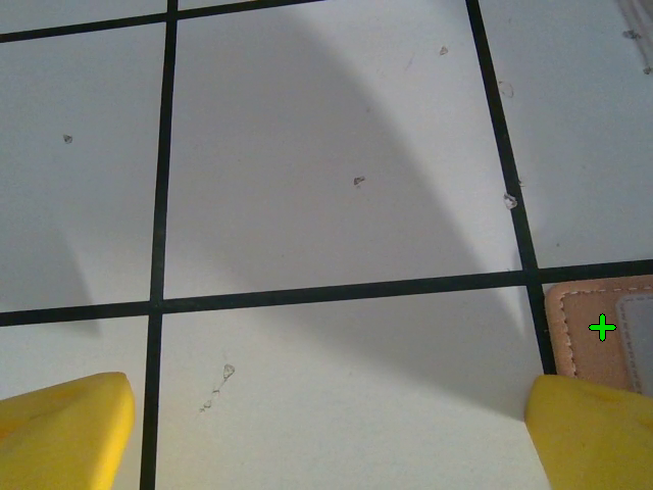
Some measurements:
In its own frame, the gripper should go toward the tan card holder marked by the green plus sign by 6.5 cm to the right and 1.2 cm up.
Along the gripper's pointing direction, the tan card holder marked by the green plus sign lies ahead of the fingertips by 0.9 cm.
